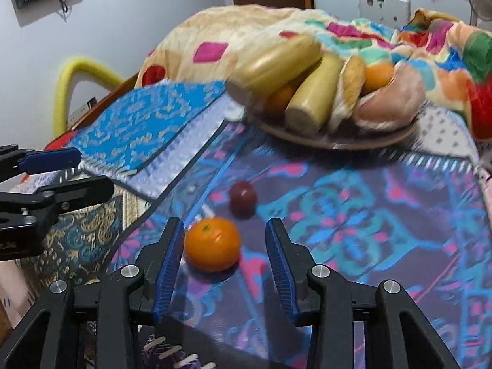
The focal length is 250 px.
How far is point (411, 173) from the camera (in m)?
0.162
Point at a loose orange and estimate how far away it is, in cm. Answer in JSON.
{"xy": [212, 243], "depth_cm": 12.6}
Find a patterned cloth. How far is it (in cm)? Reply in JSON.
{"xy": [368, 220], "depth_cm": 14.3}
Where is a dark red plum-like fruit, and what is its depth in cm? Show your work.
Location: (242, 199)
Edges: (243, 180), (243, 219)
Apparent size = 219 - 180 = 39 px
Actual size ≈ 2.7 cm
Depth = focal length × actual size / apparent size = 250 × 2.7 / 39 = 17.3 cm
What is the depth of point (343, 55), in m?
0.448
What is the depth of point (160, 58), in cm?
69.5
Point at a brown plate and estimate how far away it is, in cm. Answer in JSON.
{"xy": [368, 140], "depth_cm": 18.1}
